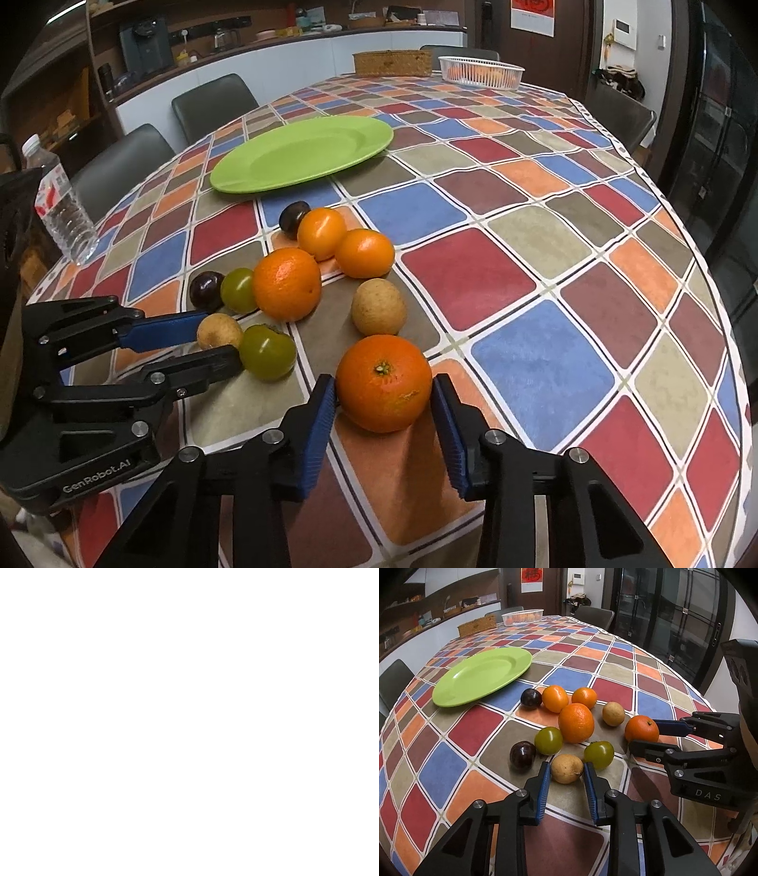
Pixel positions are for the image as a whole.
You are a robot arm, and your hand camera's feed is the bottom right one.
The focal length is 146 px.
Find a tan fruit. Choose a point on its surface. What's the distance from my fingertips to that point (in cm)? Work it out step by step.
Where the fingertips would meet: pixel (566, 766), depth ≈ 13.1 cm
Tan fruit: pixel (566, 768), depth ≈ 11.1 cm
Ahead = object depth - fingertip depth = 11.1 - 13.1 = -2.0 cm
Right of the fingertips ≈ 0.0 cm
Down from the fingertips ≈ -0.4 cm
Distance = √(ahead² + right² + down²) = √((-2.0)² + 0.0² + (-0.4)²) = 2.0 cm
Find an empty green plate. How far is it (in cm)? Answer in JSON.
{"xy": [483, 674], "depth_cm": 24.5}
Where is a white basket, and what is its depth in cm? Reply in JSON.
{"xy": [522, 617], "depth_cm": 62.2}
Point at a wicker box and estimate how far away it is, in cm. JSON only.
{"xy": [477, 626], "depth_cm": 60.4}
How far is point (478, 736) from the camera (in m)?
0.155
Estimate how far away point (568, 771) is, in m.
0.110
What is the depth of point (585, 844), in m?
0.090
